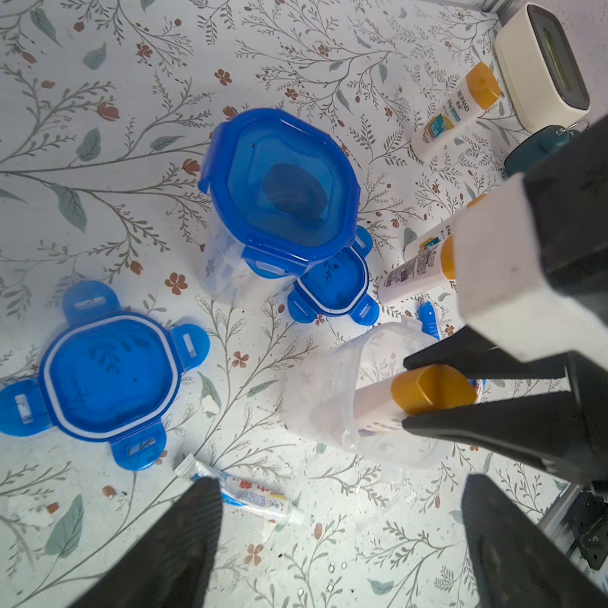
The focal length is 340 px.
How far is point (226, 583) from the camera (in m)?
0.247
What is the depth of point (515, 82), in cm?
60.7
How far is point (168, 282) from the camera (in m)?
0.277
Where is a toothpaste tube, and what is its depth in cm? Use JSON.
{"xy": [244, 495], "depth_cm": 25.5}
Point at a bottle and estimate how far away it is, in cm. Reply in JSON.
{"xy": [474, 96], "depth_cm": 37.6}
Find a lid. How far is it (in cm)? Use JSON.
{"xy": [278, 180], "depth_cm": 18.3}
